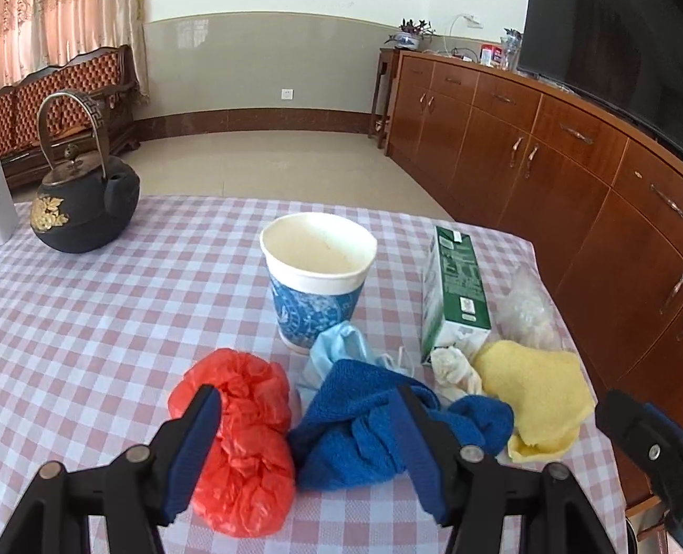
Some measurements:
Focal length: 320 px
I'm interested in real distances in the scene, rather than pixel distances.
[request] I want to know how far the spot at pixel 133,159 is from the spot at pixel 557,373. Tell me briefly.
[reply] The distance is about 232.0 cm.
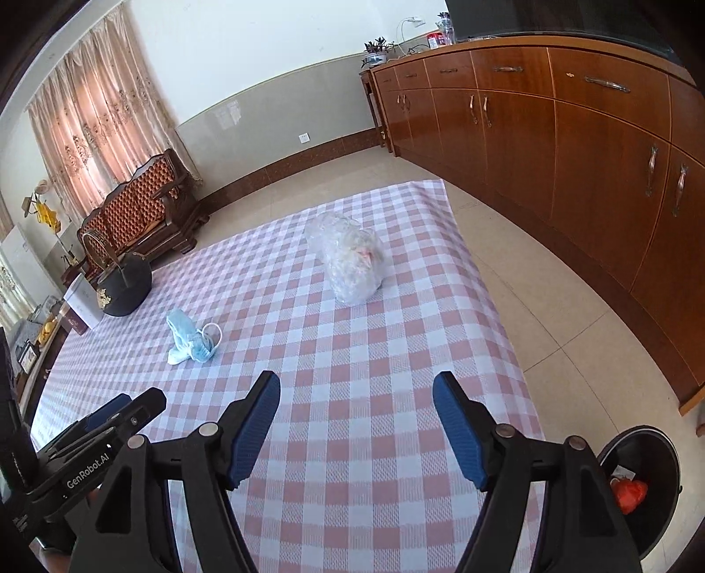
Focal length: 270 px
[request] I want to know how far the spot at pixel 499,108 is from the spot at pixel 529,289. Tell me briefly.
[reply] The distance is about 65.2 cm.
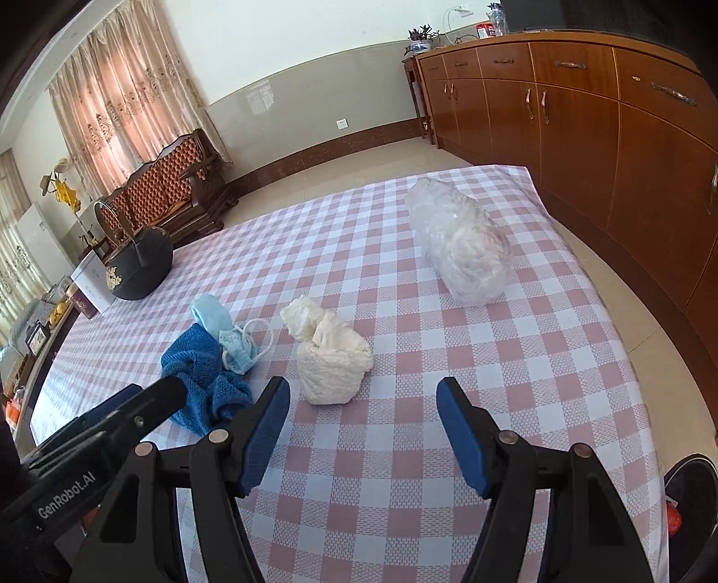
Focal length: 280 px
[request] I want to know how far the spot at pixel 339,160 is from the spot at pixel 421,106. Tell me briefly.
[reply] The distance is about 86.2 cm.
